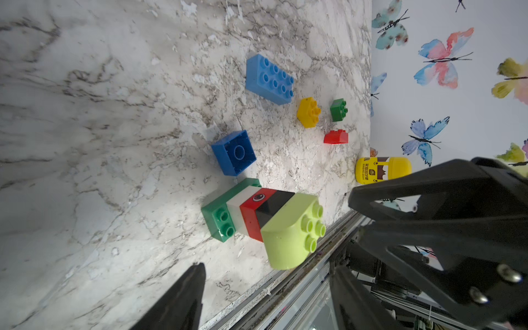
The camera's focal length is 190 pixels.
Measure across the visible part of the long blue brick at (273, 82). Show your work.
Physical span ≈ 6.7 cm
Endpoints: (246, 68), (293, 92)
Span in the image = √((293 − 246)² + (92 − 68)²) = 53 px
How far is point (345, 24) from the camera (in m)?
0.452
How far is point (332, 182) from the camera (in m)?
0.407
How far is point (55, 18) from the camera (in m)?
0.106
